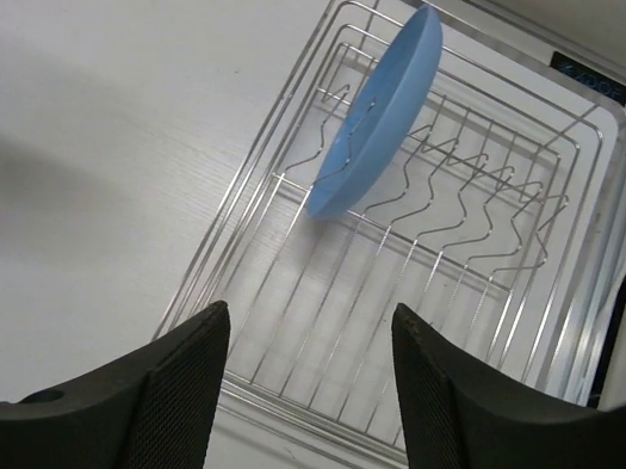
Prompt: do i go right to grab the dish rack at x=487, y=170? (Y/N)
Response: Y

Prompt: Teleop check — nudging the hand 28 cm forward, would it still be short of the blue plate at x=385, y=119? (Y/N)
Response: N

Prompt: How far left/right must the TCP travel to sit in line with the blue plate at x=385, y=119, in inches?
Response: right by 1.7 in

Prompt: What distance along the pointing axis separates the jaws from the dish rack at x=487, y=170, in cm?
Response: 33.4 cm

